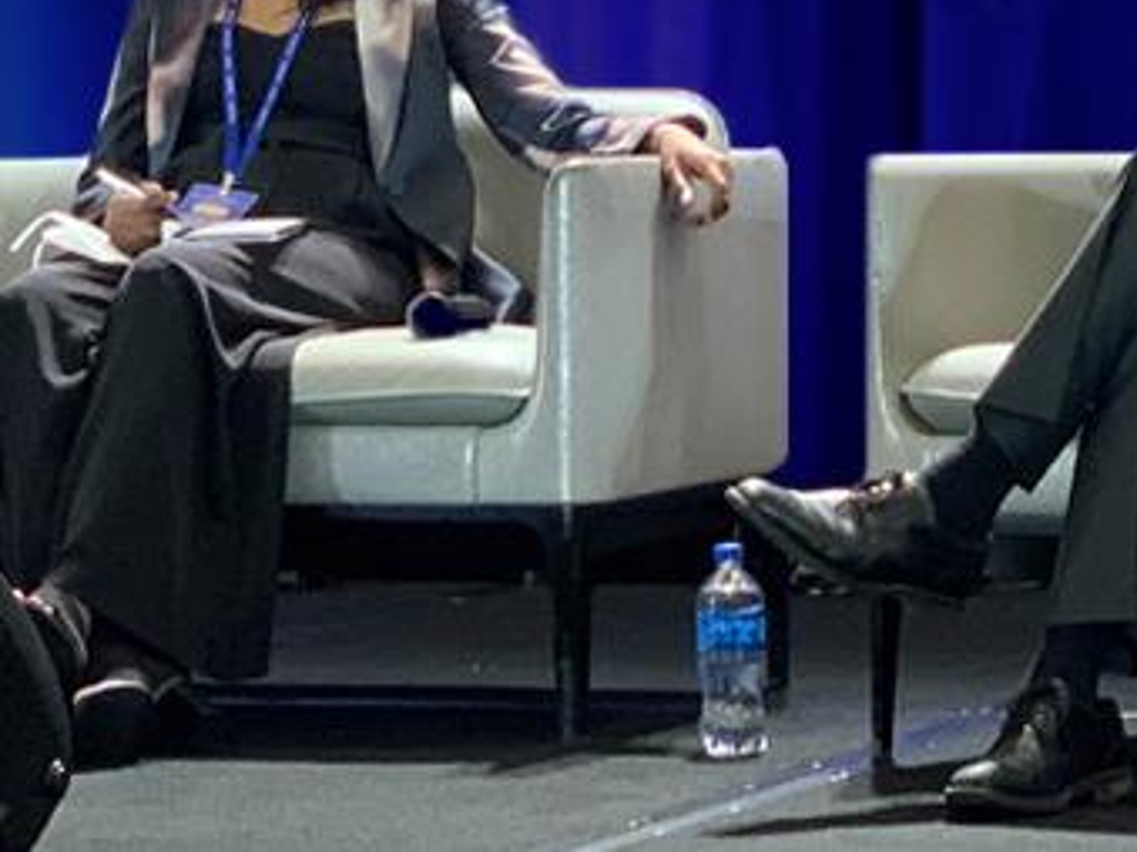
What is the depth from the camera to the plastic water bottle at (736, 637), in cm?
848.4
